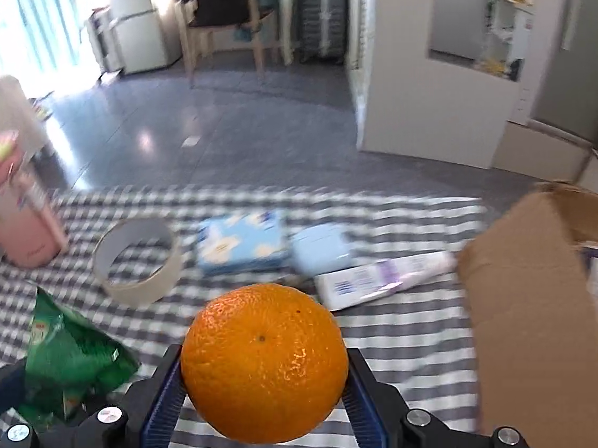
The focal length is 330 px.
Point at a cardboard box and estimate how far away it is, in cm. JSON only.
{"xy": [530, 387], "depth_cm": 14.5}
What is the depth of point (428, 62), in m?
0.84
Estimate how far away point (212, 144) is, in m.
1.32
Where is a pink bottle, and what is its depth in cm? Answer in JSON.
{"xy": [7, 196], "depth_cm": 22.9}
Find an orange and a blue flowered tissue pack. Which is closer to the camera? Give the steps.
Orange: at (263, 351), depth ~ 8.8 cm
Blue flowered tissue pack: at (236, 241), depth ~ 27.0 cm
Depths: 8.8 < 27.0
Closer: orange
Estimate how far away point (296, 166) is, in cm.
117.3
